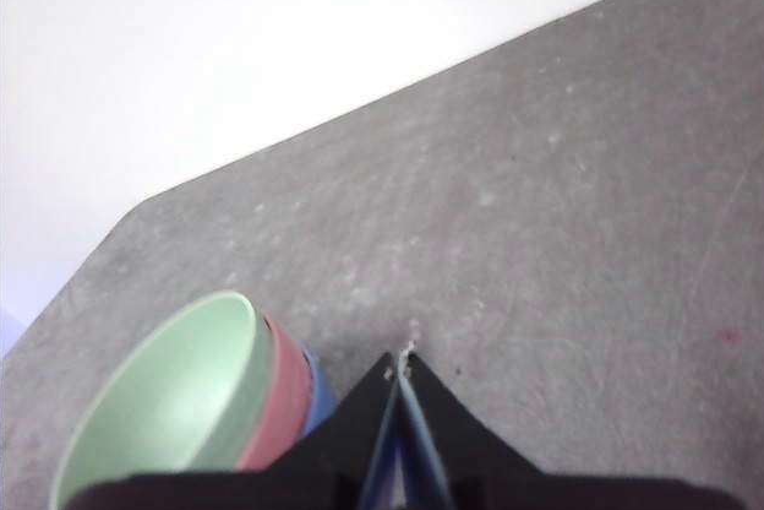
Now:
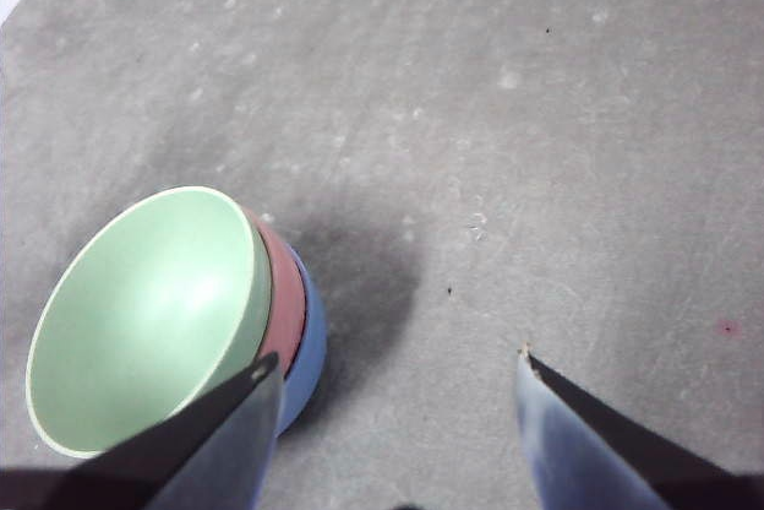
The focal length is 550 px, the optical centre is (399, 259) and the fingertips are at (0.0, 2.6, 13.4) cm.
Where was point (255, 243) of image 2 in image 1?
[257, 323]
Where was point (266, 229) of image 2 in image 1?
[271, 316]
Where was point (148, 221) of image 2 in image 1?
[173, 342]
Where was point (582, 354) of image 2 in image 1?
[593, 396]
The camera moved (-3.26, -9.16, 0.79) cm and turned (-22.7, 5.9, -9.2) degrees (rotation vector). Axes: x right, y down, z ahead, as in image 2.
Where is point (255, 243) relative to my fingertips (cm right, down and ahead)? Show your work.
Match in image 1: (257, 323)
Lens distortion: small
Corrected for the turn = (257, 323) rotated by (22.7, -5.9, 9.2) degrees = (196, 69)
Shift in y = 69 - 243 = -174 px
Pixels from centre = 69 - 259 = -190 px
Depth = (focal length * move down - pixels from centre * move ahead) / shift = (550 * (-9.16) - (-190) * 0.79) / (-174) = (-5038 - (-150.1)) / (-174) = -4887.9 / (-174) = 28.1 cm
Right of the camera = (x - centre x) * depth / focal length = (255 - 399) * 28.1 / 550 = -7.4 cm
Down from the camera = (y - centre y) * depth / focal length = (243 - 259) * 28.1 / 550 = -0.8 cm
Offset = (right, down, depth) - fingertips = (-7.4, -0.8, 28.1) - (0.0, 2.6, 13.4) = (-7.4, -3.4, 14.7) cm
Would closing now pinch that exact spot? no
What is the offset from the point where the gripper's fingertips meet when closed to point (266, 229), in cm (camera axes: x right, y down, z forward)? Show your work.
Match in image 1: (271, 316)
Lens distortion: small
Corrected for the turn = (271, 316) rotated by (22.7, -5.9, 9.2) degrees = (212, 64)
Shift in y = 64 - 229 = -165 px
Pixels from centre = 64 - 259 = -195 px
Depth = (focal length * move down - pixels from centre * move ahead) / shift = (550 * (-9.16) - (-195) * 0.79) / (-165) = (-5038 - (-154.05)) / (-165) = -4883.95 / (-165) = 29.6 cm
Right of the camera = (x - centre x) * depth / focal length = (266 - 399) * 29.6 / 550 = -7.2 cm
Down from the camera = (y - centre y) * depth / focal length = (229 - 259) * 29.6 / 550 = -1.6 cm
Offset = (right, down, depth) - fingertips = (-7.2, -1.6, 29.6) - (0.0, 2.6, 13.4) = (-7.2, -4.2, 16.2) cm
Would closing now pinch that exact spot? no
